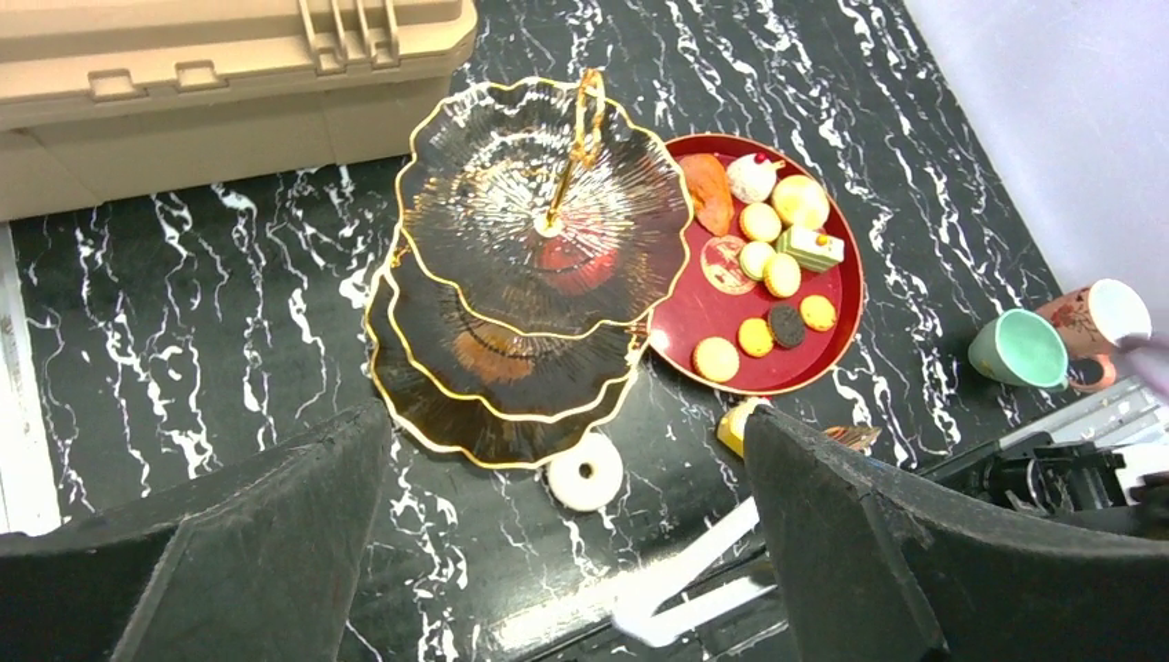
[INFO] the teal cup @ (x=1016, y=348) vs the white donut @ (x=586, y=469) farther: teal cup
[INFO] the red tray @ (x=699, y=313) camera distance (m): 0.634
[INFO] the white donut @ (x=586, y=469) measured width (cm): 6.9
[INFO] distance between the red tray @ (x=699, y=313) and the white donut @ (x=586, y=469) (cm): 20.9
